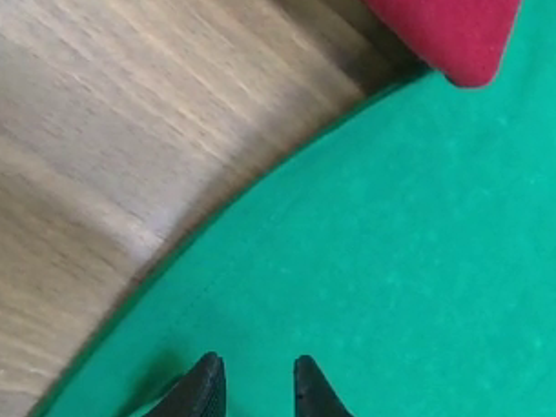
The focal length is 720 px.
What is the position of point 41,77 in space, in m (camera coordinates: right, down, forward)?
(-0.058, -0.032, 0.180)

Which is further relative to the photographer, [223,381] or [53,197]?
[53,197]

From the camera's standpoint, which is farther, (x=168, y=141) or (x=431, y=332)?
(x=431, y=332)

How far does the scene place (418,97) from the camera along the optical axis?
224 mm

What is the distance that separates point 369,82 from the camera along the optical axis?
0.720 ft

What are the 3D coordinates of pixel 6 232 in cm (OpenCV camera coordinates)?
(-6.8, 0.6, 17.9)

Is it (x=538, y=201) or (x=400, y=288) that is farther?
(x=538, y=201)

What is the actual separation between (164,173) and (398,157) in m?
0.074

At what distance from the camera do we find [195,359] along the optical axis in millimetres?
201

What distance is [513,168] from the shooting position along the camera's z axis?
0.799ft

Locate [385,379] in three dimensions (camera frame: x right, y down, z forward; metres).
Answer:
(0.035, 0.056, 0.231)

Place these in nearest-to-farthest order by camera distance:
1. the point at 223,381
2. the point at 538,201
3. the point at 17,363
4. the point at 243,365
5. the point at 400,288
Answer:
the point at 223,381 < the point at 17,363 < the point at 243,365 < the point at 400,288 < the point at 538,201

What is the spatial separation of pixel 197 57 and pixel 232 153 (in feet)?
0.090

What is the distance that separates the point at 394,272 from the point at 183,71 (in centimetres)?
9.1

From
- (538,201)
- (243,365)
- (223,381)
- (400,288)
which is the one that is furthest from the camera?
(538,201)

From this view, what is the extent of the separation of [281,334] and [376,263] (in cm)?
3.8

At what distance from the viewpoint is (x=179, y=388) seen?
122 mm

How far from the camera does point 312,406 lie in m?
0.110

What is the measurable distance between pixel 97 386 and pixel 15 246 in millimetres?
43

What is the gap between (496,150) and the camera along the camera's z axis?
0.786ft

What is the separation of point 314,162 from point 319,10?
0.142ft

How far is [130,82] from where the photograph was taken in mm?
189

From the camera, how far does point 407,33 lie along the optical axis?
173 millimetres
